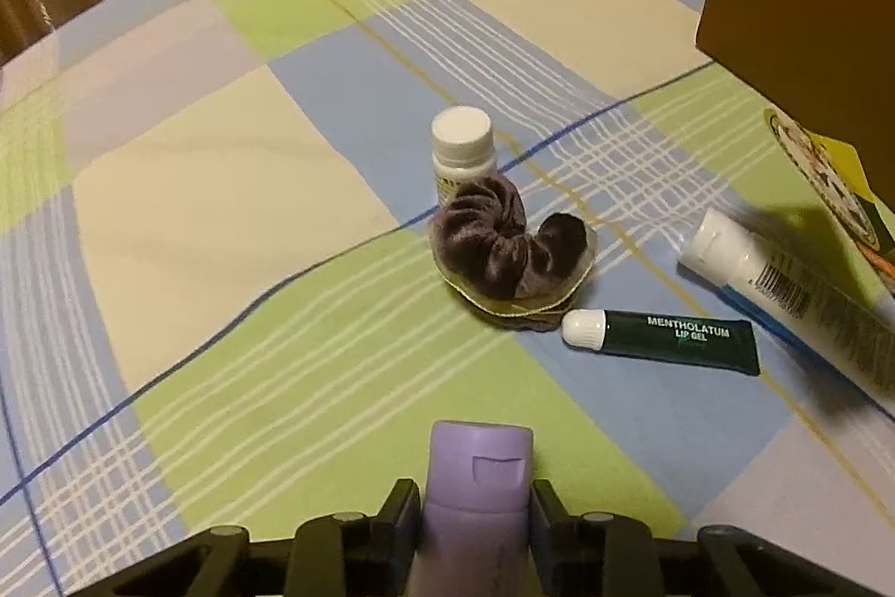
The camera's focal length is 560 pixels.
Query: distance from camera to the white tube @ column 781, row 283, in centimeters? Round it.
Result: About 20cm from the camera.
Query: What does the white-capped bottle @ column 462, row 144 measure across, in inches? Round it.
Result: Around 1in across.
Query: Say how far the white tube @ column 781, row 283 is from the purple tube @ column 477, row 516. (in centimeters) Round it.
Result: Around 16cm.
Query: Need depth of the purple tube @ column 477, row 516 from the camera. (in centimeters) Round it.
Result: The depth is 13cm.
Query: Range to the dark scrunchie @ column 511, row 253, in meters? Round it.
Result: The camera is 0.20m from the dark scrunchie @ column 511, row 253.
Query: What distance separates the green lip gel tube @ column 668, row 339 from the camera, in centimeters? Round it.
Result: Roughly 21cm from the viewpoint.
